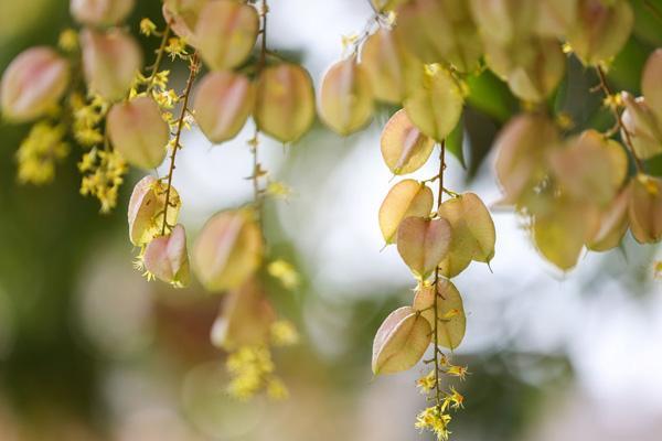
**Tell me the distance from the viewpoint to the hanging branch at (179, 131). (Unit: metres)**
0.88 metres.

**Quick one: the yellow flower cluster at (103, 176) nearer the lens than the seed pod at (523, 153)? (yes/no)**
No.

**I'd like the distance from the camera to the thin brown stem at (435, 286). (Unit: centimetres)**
90 centimetres.

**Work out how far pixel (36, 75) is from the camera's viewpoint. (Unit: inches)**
31 inches.

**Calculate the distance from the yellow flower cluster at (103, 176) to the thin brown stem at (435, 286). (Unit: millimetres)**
199 millimetres.

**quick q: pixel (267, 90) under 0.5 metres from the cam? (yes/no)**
No.

